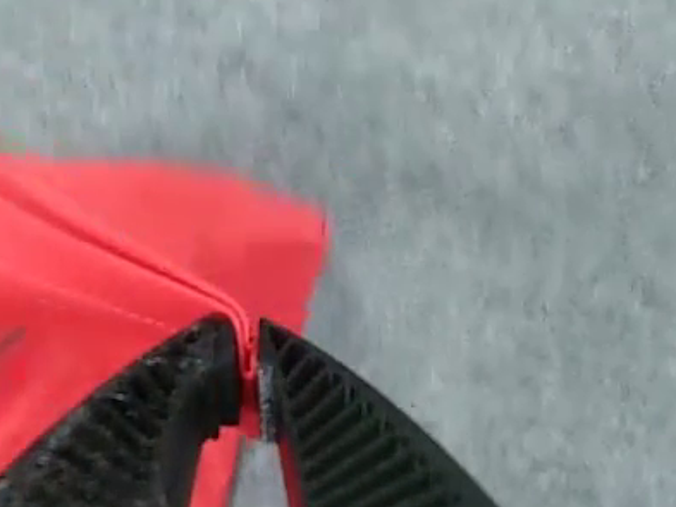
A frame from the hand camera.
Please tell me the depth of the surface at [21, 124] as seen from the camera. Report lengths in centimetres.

30.1 cm

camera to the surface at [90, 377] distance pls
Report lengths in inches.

10.8 in

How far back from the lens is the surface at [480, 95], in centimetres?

35.3 cm

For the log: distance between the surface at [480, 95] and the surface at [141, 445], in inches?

11.1 in

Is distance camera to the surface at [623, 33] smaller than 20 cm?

no

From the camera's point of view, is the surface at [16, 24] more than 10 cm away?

yes

